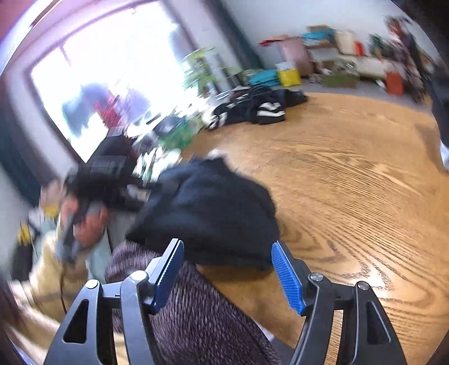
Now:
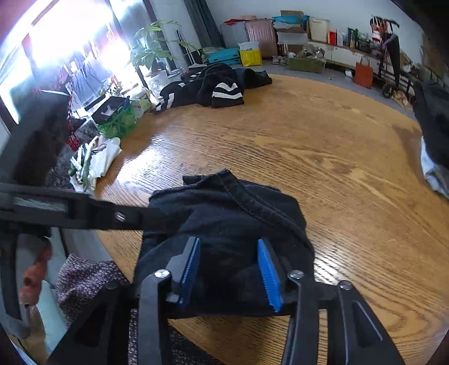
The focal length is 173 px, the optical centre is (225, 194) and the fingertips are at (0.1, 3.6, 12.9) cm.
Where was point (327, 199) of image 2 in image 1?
[353, 187]
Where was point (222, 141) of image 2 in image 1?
[269, 150]
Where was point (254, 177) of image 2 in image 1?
[295, 175]
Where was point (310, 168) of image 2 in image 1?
[340, 166]
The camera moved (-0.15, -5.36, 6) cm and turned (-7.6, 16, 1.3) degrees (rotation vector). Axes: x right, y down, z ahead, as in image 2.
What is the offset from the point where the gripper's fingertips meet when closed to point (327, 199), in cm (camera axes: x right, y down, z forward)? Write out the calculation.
In image 1: (353, 187)
Lens distortion: too large to triangulate
Depth ≈ 20.4 cm
Right of the camera ≈ 13.9 cm
Down from the camera ≈ 0.6 cm
From the fingertips = (right, down, depth) − fingertips = (13.9, 0.6, 20.4) − (0.1, 3.6, 12.9) = (13.8, -3.0, 7.5) cm
Between the fingers? no
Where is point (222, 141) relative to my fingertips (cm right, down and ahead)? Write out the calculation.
In image 1: (269, 150)
Lens distortion: too large to triangulate
Depth ≈ 31.6 cm
Right of the camera ≈ -0.6 cm
Down from the camera ≈ -10.1 cm
From the fingertips = (right, down, depth) − fingertips = (-0.6, -10.1, 31.6) − (0.1, 3.6, 12.9) = (-0.7, -13.7, 18.7) cm
Between the fingers? no
